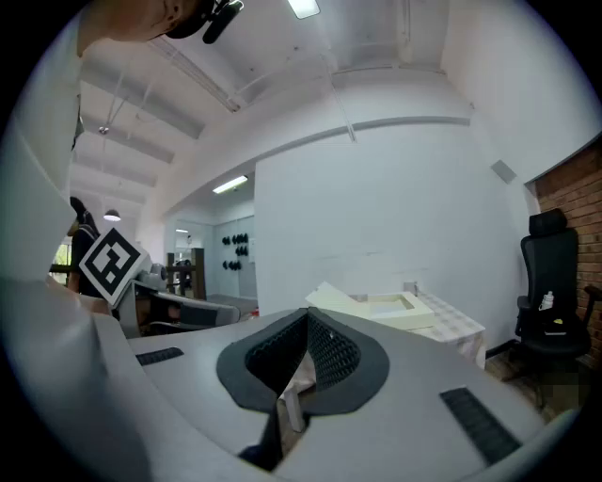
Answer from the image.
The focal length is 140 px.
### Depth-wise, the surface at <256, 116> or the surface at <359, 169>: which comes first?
surface at <359, 169>

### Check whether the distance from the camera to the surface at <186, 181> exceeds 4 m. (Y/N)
N

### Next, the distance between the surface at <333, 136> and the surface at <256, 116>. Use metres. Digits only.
1.26

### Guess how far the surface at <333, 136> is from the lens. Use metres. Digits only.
1.12

